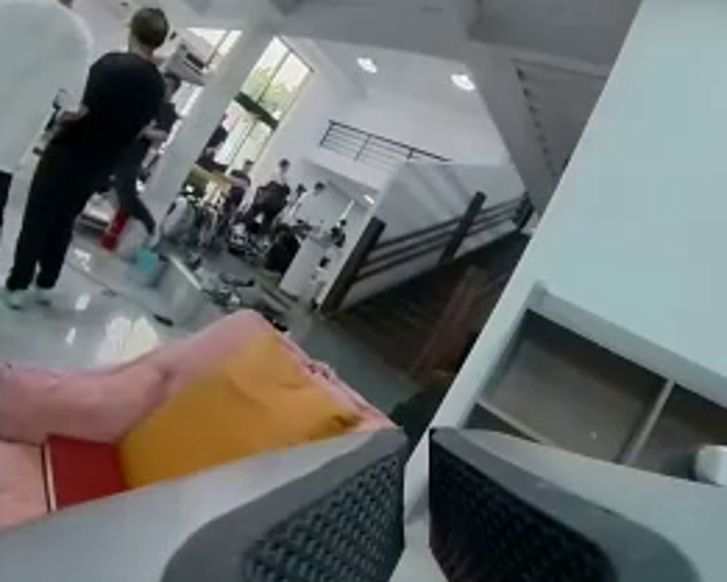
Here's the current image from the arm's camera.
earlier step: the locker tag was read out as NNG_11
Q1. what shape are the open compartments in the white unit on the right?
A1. they're rectangular.

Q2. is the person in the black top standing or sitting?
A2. they're standing upright.

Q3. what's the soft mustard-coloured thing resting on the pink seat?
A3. a cushion

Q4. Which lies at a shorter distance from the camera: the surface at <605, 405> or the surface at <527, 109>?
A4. the surface at <605, 405>

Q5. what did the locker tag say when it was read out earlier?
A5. the locker tag said NNG_11.

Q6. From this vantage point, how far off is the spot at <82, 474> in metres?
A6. roughly 0.83 meters

